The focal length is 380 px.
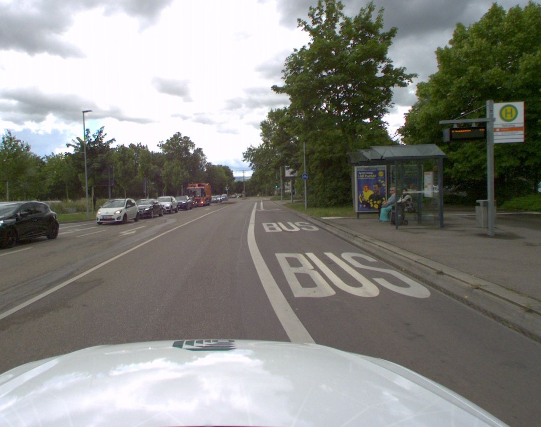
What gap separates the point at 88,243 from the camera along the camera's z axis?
10916 mm

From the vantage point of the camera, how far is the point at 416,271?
25.1ft

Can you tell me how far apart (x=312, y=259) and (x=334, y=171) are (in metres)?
18.3

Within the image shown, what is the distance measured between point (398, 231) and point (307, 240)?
261cm

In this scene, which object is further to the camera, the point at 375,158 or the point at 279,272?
the point at 375,158

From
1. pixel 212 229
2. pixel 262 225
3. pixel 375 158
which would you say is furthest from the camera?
pixel 262 225

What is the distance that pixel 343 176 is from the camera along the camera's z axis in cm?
2665

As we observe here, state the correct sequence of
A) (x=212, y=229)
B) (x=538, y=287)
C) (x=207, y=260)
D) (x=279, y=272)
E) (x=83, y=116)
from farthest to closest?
(x=83, y=116), (x=212, y=229), (x=207, y=260), (x=279, y=272), (x=538, y=287)

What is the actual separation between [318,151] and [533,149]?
435 inches

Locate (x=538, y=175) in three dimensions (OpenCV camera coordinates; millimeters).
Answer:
(15360, -2315, 25999)

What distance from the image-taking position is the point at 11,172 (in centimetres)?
2748

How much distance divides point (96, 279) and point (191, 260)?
8.13 ft

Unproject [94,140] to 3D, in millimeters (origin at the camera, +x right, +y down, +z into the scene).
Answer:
(-14105, -5717, 27986)

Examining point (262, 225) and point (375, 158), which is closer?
point (375, 158)

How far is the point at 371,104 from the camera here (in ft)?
69.6

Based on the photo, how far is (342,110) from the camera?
21.2 meters

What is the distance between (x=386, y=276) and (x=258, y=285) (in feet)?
7.73

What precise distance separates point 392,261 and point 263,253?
2.86 m

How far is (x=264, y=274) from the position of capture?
7132mm

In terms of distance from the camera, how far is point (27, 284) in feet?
19.2

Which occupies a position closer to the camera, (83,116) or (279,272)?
(279,272)

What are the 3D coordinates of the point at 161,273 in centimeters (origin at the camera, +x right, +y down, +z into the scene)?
(-210, 113, 700)

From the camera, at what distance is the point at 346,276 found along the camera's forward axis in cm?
711
